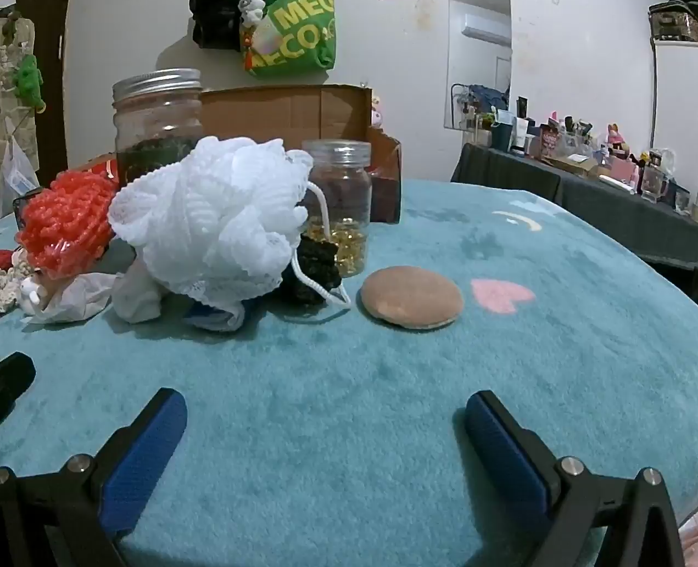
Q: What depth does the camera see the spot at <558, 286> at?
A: 20.8 cm.
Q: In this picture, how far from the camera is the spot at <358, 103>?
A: 46.3 cm.
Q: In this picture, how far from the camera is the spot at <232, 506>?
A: 7.4 cm.
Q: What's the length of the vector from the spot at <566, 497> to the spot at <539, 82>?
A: 161.9 cm.
